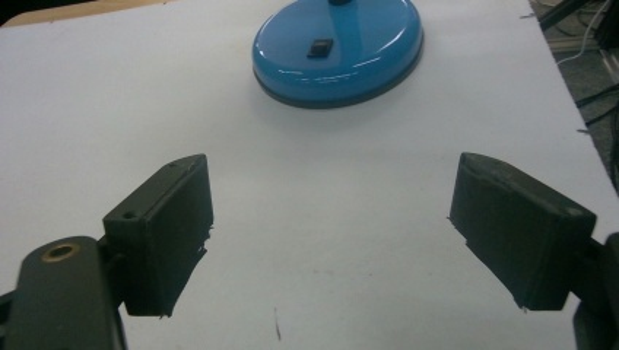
Q: What's the depth of the point at <224, 44> in this frame? Roughly is fine. Write numbers in words.
A: Thirty-two centimetres
Q: distance the point at <502, 126> and the point at <94, 95>
Roughly is fine. Write numbers in words.
A: Thirty-five centimetres
Q: Could you estimate how far the point at <339, 169> is from the camera? Roughly is fine. Write numbers in words.
A: Nineteen centimetres
Q: Who is nearer to the camera, the point at <155, 328> or the point at <502, 126>?
A: The point at <155, 328>
Q: Between the point at <429, 187> and the point at <94, 95>, what's closest to the camera?
A: The point at <429, 187>
Q: Say the depth of the point at <187, 305>. Roughly is fine. Write numbers in words.
A: Sixteen centimetres
